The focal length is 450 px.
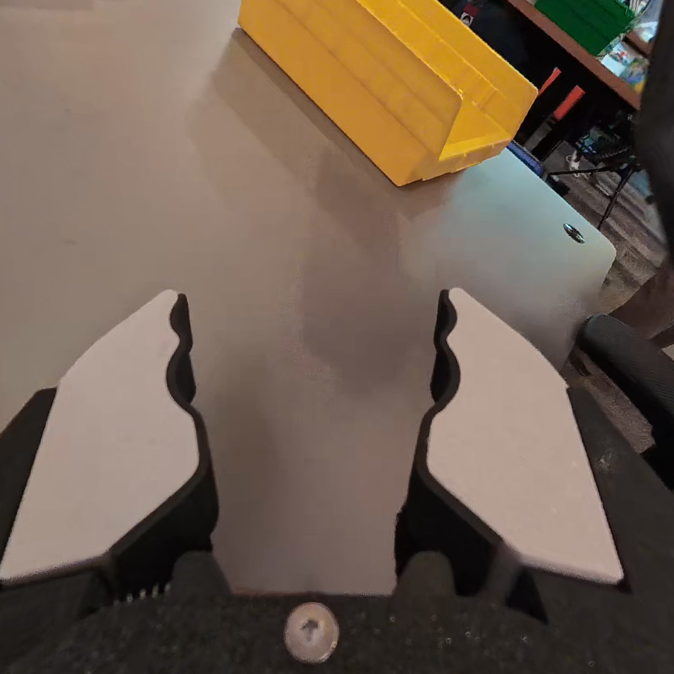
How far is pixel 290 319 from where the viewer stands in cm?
28.4

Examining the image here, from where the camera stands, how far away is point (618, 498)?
7.0 cm

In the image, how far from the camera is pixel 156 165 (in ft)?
0.988

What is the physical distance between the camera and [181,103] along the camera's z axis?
1.160ft

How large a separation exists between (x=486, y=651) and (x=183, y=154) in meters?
0.345

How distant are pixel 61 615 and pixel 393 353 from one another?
269 millimetres

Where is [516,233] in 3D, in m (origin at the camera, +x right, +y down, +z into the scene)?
(0.205, -0.119, 0.516)

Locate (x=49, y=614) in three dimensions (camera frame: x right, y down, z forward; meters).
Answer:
(-0.035, 0.034, 0.054)

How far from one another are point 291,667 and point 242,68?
49.6cm

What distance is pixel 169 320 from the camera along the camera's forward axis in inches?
4.16

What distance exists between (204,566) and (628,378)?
457 mm

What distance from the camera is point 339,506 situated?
231mm

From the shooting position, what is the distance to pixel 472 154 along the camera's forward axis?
18.35 inches

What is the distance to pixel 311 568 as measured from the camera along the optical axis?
208 millimetres

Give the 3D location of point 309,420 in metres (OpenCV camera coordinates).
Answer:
(-0.016, 0.047, 0.250)

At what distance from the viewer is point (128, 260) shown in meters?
0.249
